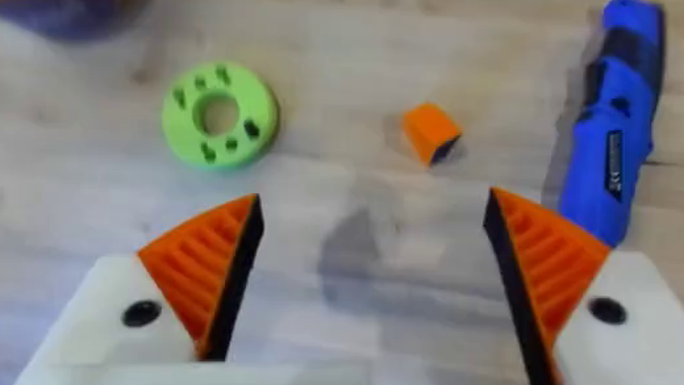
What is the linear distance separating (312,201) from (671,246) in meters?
0.28

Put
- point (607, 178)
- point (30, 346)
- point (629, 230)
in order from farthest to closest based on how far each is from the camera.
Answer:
point (30, 346) > point (629, 230) > point (607, 178)

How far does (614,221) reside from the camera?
1.052 feet

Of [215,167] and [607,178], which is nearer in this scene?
[607,178]

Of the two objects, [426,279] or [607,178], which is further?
[426,279]

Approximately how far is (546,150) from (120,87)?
0.35m

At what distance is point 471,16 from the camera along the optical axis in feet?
1.27

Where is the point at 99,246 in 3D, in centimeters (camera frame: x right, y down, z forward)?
(-19.5, 4.3, 40.0)

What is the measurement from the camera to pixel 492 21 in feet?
1.26

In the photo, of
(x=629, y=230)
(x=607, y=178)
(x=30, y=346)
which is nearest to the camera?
(x=607, y=178)

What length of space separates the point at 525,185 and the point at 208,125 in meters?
0.26

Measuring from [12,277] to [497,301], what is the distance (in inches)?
15.27

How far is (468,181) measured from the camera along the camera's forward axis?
1.230 feet

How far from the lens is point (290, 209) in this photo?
0.39 metres

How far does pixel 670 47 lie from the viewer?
368mm

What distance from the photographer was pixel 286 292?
0.38 metres

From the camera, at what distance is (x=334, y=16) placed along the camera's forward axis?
0.40 meters

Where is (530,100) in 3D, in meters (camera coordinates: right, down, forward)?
(0.151, -0.074, 0.376)

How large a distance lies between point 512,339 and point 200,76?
1.040 feet

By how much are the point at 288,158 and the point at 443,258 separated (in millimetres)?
147

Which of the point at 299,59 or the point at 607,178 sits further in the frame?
the point at 299,59

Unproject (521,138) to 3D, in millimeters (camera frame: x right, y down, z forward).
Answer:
(142, -43, 374)

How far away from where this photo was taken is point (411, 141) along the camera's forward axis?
14.83 inches
